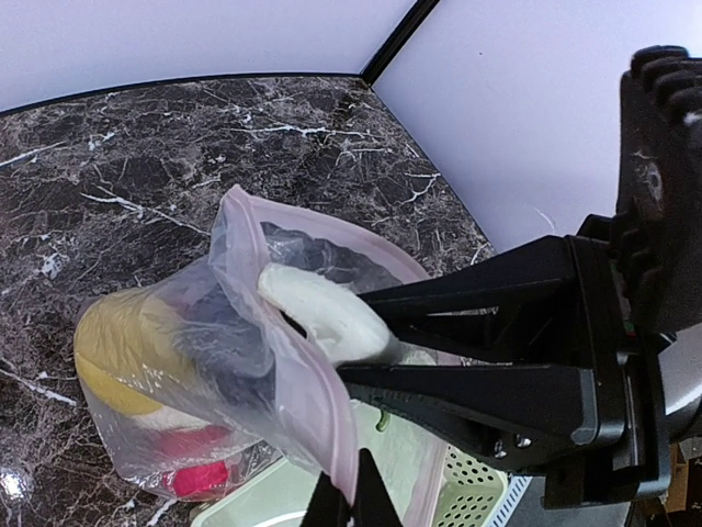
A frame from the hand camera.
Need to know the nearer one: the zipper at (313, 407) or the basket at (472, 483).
the zipper

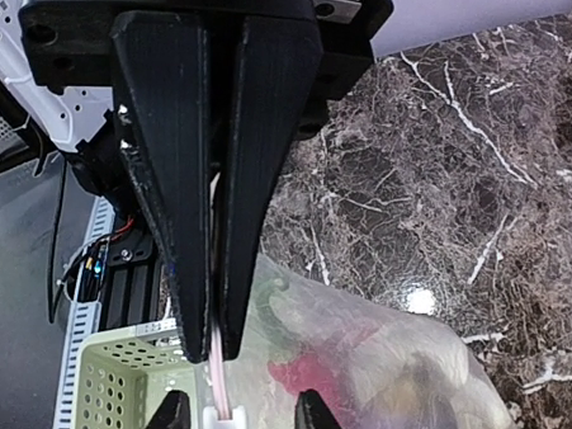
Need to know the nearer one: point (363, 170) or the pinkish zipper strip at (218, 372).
the pinkish zipper strip at (218, 372)

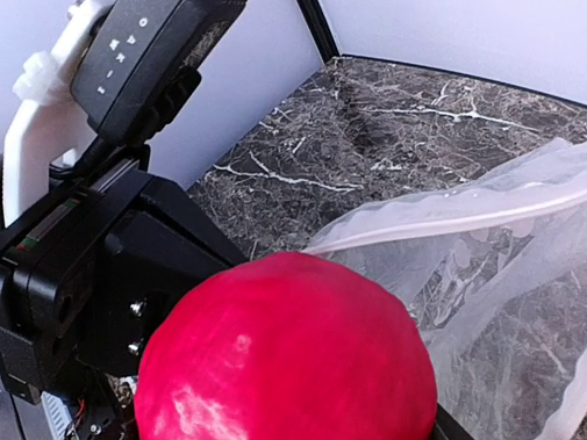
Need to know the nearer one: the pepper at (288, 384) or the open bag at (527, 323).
the pepper

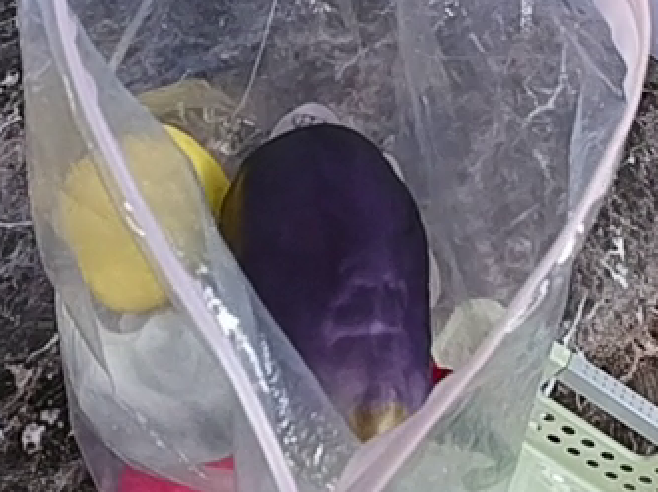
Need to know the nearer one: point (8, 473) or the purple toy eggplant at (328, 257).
the purple toy eggplant at (328, 257)

